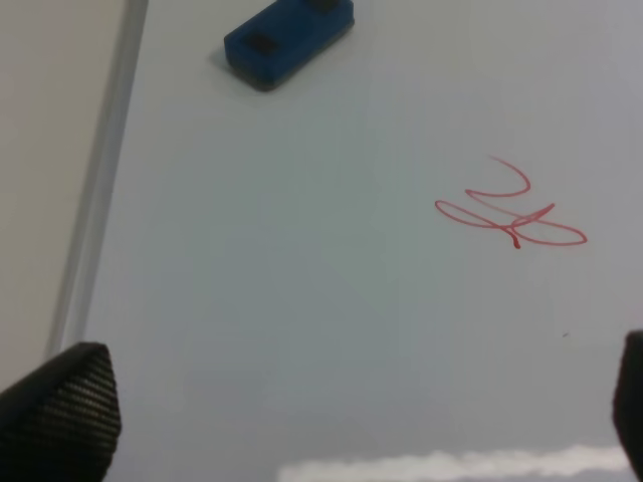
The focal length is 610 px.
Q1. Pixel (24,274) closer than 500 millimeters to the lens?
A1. yes

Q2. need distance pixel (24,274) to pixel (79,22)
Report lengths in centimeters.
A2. 27.7 centimeters

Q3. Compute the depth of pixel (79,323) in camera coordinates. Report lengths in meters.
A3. 0.386 meters

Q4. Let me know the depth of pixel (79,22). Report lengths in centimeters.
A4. 57.1 centimeters

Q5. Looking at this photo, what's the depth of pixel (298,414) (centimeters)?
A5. 34.8 centimeters

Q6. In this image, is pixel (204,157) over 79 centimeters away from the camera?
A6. no

